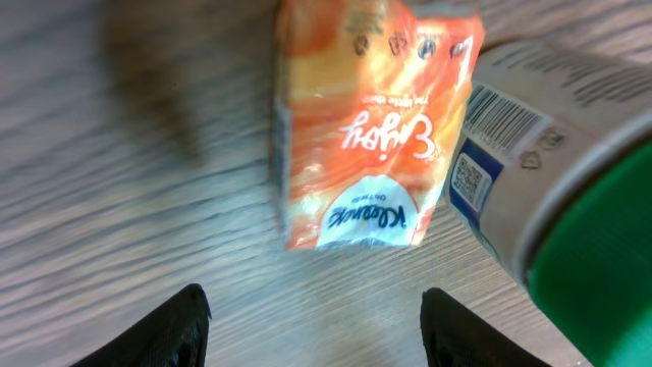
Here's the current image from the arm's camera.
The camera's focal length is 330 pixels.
Which side should I shove the green lid at (611, 255) from, left or right, so it slides out of the frame across the closer side edge?
[A] left
[B] right
A
If you counted objects on each side of the photo's vertical midline, which side's count, right or left, would leave out the green lid at (611, 255)?
[A] right
[B] left
B
